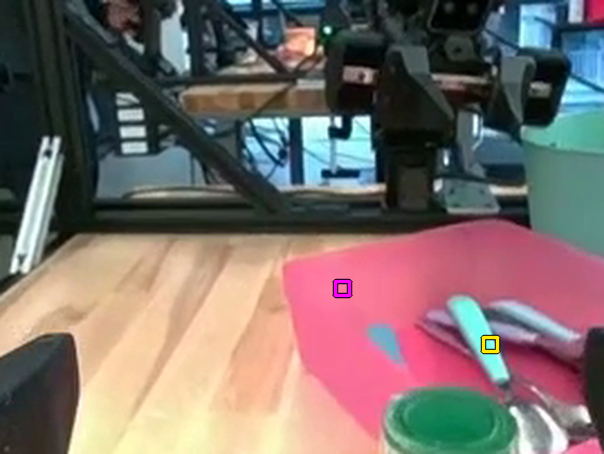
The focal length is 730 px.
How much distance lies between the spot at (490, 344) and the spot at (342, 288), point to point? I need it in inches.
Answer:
Just about 4.2 inches.
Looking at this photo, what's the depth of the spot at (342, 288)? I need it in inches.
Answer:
About 20.0 inches.
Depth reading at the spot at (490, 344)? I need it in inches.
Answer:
Looks like 18.4 inches.
